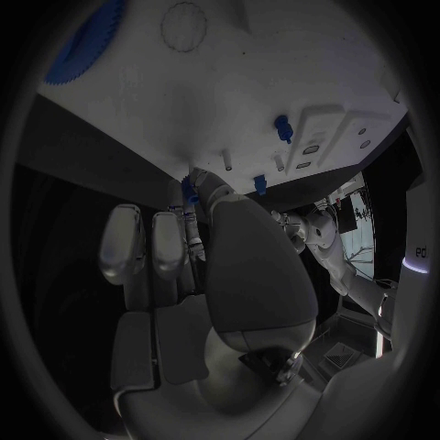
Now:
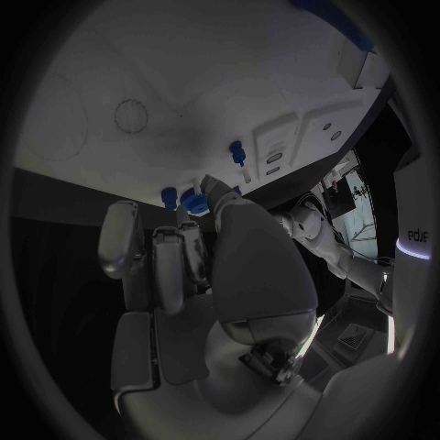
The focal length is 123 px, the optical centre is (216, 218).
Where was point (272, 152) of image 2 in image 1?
[312, 142]
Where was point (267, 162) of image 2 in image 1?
[303, 153]
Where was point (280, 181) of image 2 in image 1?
[301, 182]
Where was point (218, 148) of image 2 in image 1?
[264, 118]
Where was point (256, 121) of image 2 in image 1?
[309, 99]
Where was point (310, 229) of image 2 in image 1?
[326, 237]
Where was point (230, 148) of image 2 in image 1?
[275, 123]
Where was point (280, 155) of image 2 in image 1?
[316, 148]
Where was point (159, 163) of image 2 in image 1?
[193, 111]
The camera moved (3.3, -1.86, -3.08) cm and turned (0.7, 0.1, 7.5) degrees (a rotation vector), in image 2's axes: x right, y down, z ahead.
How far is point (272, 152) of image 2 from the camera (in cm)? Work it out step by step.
Same point in image 1: (312, 142)
Lens distortion: too large to triangulate
Estimated depth ≈ 14.7 cm
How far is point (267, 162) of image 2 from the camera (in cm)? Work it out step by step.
Same point in image 1: (303, 153)
Lens distortion: too large to triangulate
Estimated depth ≈ 16.6 cm
